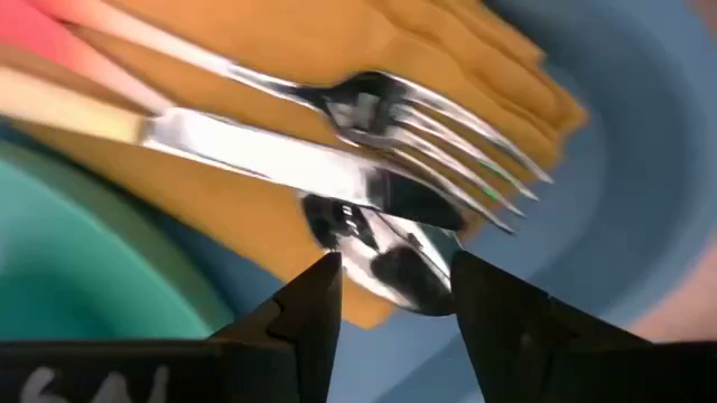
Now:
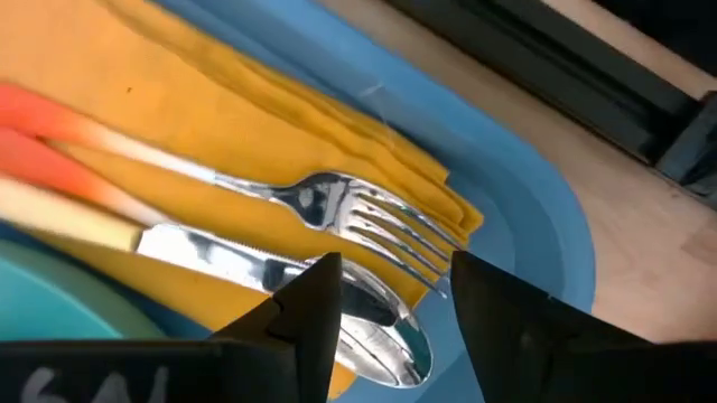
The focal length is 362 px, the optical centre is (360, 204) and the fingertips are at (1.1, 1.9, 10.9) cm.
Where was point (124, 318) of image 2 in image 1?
[134, 230]
